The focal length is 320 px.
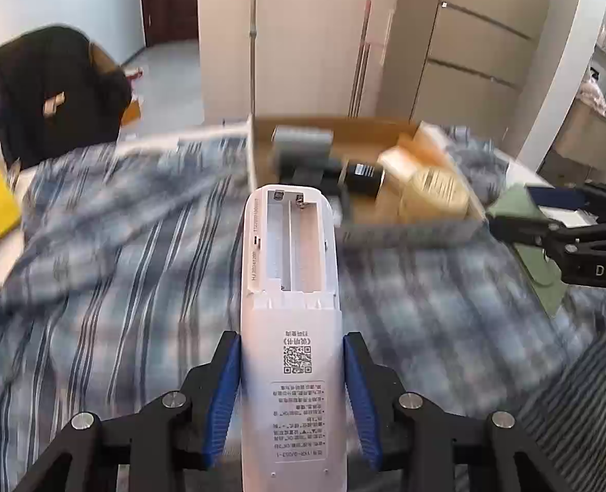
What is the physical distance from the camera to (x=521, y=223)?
16.6 cm

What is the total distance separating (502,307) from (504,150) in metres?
1.72

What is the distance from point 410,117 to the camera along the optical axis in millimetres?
1222

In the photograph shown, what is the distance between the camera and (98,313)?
22.6 cm

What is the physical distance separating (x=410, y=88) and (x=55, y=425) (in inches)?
57.94

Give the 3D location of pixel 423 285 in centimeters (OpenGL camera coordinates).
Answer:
(11.4, -3.7, -28.4)

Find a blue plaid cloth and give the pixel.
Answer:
(112, 272)

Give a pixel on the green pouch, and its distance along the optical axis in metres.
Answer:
(511,205), 0.209 metres

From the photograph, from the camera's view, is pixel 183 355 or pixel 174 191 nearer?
pixel 183 355

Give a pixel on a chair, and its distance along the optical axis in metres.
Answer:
[55,91], 0.858 metres

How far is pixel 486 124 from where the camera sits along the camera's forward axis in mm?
1217

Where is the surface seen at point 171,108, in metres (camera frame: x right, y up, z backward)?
(-0.943, 1.008, -2.008)

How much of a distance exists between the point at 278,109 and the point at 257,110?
0.11 meters

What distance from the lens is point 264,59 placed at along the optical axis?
1.37 metres

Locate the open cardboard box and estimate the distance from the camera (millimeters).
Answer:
(411,233), 296 millimeters

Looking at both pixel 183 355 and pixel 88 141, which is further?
pixel 88 141

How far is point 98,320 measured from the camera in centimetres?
22.2

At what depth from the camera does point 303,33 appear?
1.28 m

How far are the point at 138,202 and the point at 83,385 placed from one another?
0.651ft

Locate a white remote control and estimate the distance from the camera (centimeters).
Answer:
(291, 354), 10.7 centimeters

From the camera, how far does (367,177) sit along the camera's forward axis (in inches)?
13.09
